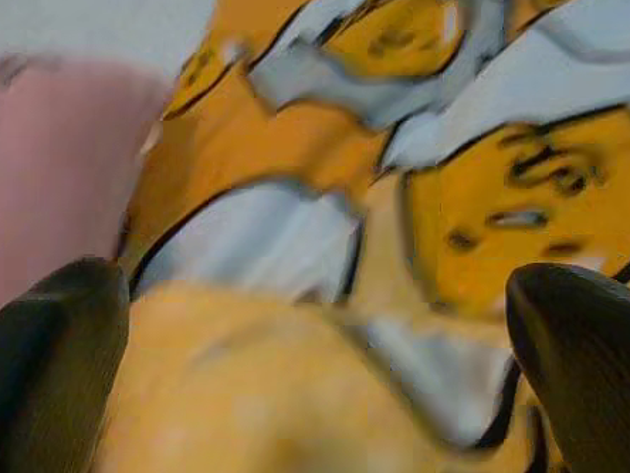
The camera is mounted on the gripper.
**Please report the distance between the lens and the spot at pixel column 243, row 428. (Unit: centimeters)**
17.5

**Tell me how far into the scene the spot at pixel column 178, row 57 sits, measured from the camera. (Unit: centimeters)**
44.8

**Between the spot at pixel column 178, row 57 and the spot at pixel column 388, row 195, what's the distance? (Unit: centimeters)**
25.0

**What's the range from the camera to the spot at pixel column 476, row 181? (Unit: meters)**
0.279

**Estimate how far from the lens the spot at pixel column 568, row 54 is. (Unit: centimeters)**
33.1

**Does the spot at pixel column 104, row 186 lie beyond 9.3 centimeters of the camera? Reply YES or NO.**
YES

